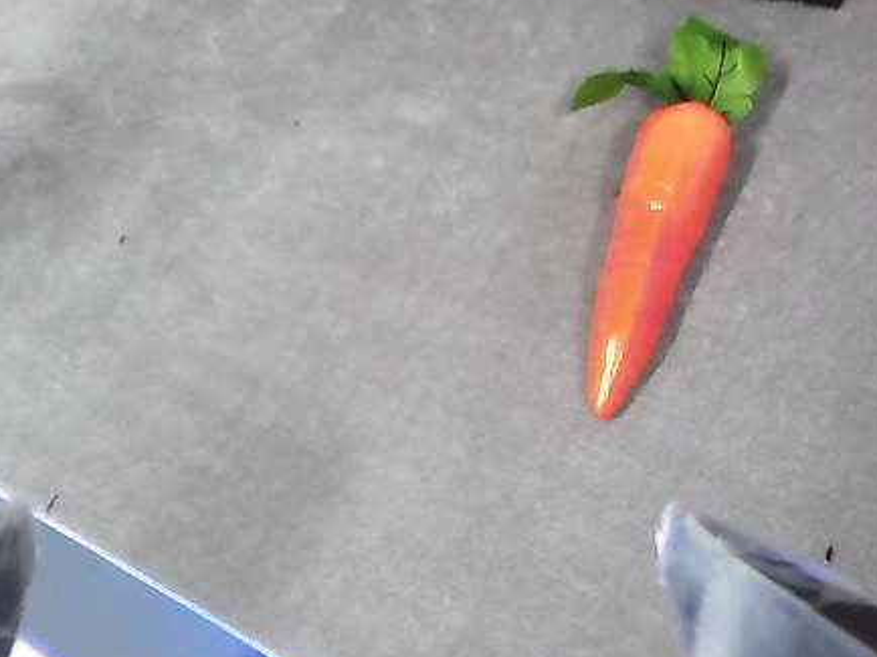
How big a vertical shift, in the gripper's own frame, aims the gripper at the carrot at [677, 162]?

Up by 0.009m.

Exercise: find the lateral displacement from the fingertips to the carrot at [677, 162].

Right by 0.134m.

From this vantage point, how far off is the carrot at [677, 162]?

Approx. 0.379m.

